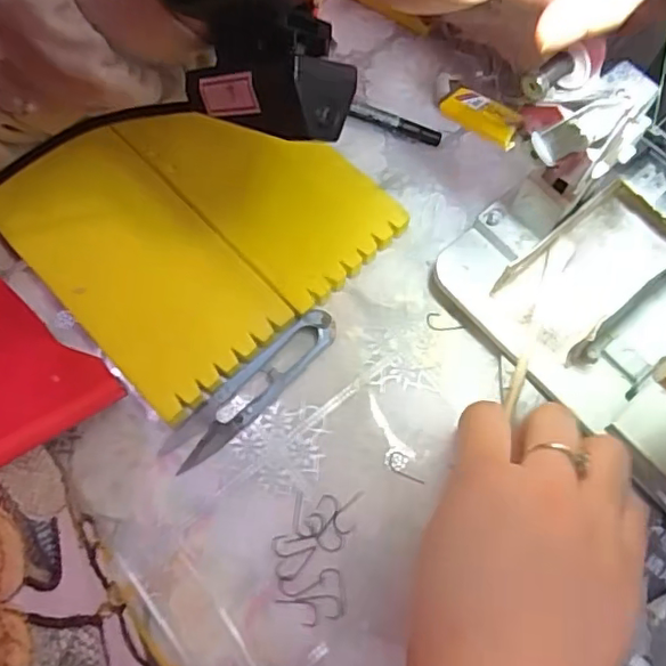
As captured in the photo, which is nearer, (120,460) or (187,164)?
(120,460)

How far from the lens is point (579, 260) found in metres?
0.320

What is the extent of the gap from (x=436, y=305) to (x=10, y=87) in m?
0.225

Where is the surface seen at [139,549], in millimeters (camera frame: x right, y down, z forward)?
(-86, 97, 295)

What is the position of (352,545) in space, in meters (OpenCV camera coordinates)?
(0.009, 0.096, 0.295)

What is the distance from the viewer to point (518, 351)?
0.310 m

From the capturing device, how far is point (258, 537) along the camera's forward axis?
0.975 feet

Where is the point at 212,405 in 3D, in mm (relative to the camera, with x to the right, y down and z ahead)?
(-58, 35, 315)

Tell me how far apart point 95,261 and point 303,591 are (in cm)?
19.2

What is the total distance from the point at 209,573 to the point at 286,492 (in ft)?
0.157

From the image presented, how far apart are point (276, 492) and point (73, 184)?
195mm

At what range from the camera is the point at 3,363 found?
0.863 feet

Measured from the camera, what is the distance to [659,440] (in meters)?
0.271

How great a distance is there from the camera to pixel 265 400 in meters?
0.315

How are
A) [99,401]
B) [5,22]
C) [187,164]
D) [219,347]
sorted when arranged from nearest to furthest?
[5,22] → [99,401] → [219,347] → [187,164]

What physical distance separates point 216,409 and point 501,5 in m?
0.257

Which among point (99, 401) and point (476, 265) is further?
point (476, 265)

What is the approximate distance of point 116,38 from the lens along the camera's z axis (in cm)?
26.4

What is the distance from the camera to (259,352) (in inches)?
12.77

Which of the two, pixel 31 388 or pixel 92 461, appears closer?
pixel 31 388

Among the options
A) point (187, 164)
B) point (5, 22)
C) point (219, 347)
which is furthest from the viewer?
point (187, 164)

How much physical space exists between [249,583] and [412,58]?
0.319 meters

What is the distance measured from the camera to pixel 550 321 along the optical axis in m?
0.315
